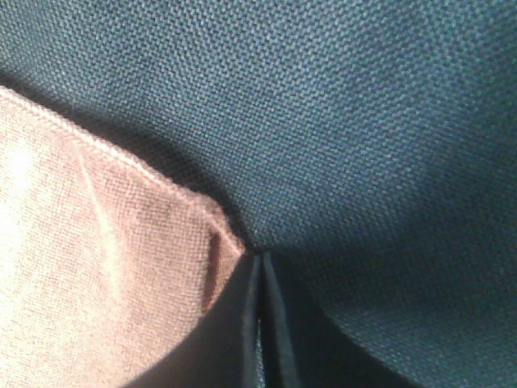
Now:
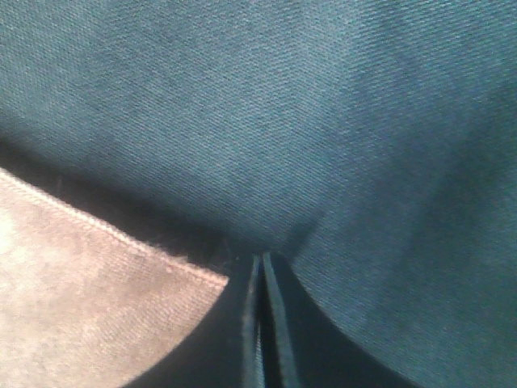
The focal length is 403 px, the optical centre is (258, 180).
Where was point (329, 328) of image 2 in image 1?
on the gripper
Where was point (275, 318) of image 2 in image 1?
on the gripper
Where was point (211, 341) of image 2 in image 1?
on the gripper
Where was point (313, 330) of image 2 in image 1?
on the gripper
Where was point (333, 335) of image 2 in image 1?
on the gripper
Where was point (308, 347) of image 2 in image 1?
on the gripper
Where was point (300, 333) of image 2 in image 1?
on the gripper
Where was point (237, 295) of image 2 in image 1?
on the gripper
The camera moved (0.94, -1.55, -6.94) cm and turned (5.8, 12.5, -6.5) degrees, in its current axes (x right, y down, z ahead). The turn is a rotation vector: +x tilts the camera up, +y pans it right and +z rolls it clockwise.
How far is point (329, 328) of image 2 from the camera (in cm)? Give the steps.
Same point in image 1: it moves with the camera, so can't triangulate
Depth ≈ 8.0 cm
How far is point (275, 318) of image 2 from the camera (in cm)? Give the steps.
Same point in image 1: it moves with the camera, so can't triangulate
Depth ≈ 8.4 cm
